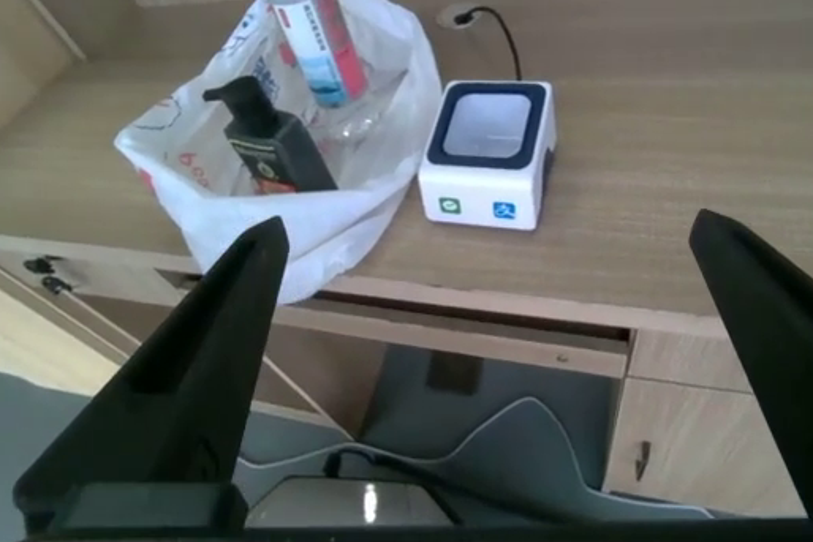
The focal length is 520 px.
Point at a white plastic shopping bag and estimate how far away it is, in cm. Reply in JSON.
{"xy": [174, 146], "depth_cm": 46.2}
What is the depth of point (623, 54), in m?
0.570
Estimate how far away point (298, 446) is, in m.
1.136
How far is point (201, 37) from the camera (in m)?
0.785
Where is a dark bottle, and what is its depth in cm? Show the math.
Location: (274, 146)
Edges: (234, 80), (301, 190)
Span in pixels = √((301 − 234)² + (190 − 80)²) = 129 px
Real span ≈ 9.8 cm
Depth = focal length × real span / span in pixels = 520 × 9.8 / 129 = 39.5 cm
